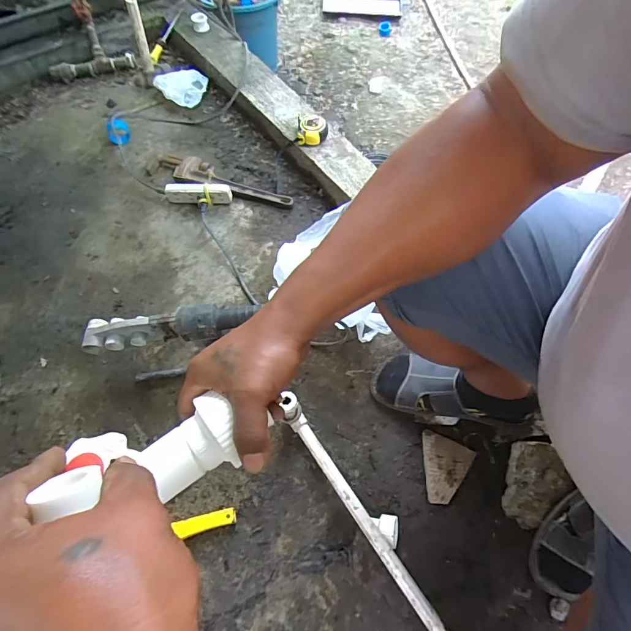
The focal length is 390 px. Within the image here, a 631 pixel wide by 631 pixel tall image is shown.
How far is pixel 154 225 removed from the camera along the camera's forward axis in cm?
84.8

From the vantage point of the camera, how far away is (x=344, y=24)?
1.572 metres

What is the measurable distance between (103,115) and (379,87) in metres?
0.983

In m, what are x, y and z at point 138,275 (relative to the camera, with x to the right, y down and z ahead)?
(-0.359, -0.080, 0.792)

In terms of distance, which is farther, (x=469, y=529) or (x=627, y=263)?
(x=469, y=529)

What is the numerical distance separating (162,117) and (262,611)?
1051mm

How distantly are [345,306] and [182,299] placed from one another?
544mm

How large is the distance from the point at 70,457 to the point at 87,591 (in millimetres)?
105

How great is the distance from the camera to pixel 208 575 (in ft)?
1.880

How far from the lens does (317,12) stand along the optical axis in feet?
5.220

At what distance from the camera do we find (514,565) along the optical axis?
58.9 centimetres

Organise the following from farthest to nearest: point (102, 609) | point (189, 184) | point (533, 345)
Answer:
point (189, 184), point (533, 345), point (102, 609)

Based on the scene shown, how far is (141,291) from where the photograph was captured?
0.774 metres

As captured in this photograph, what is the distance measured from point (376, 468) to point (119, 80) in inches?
44.91

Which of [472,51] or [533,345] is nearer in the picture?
[533,345]

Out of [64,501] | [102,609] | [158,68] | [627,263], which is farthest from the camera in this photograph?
[158,68]

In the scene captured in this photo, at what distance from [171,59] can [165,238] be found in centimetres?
56.2

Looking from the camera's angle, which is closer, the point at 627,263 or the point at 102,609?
the point at 102,609

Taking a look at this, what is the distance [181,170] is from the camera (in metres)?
0.880

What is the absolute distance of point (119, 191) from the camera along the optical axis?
0.885 metres

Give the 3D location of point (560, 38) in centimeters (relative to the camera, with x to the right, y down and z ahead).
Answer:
(12.9, -14.6, 20.6)

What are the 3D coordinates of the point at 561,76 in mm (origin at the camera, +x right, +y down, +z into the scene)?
(131, -128, 209)

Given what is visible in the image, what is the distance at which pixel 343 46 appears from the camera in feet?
5.001
